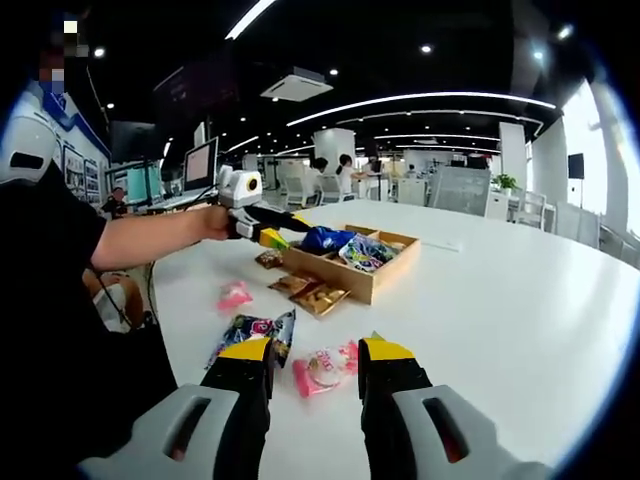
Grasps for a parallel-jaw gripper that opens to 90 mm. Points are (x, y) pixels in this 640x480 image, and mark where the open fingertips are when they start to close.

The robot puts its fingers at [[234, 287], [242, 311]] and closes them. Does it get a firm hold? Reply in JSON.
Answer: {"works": true}

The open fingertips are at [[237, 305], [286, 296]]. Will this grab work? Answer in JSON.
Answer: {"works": false, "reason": "finger_hits_object"}

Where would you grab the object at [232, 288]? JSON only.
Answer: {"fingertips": [[214, 304], [254, 294]]}

